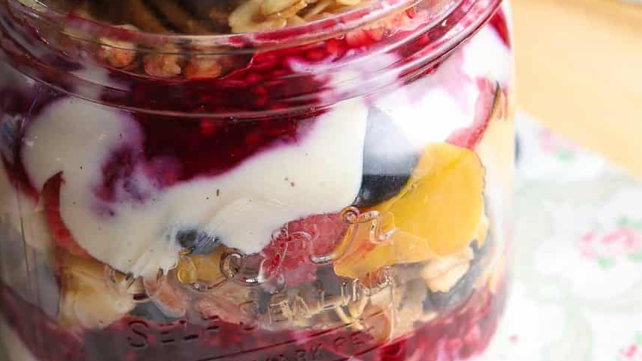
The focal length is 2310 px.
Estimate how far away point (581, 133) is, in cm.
49.3
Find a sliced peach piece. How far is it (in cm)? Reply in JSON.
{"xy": [420, 215], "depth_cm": 38.0}
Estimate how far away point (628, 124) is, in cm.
49.2
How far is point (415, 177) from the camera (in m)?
0.379
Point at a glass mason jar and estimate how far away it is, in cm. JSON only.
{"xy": [250, 183], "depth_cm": 37.3}
